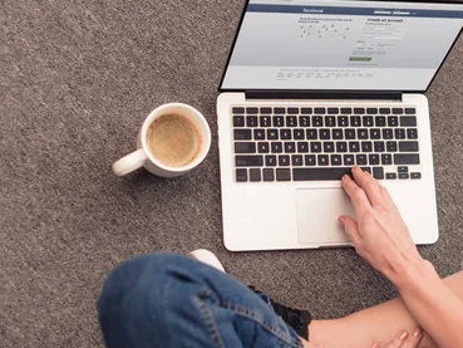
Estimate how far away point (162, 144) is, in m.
0.999
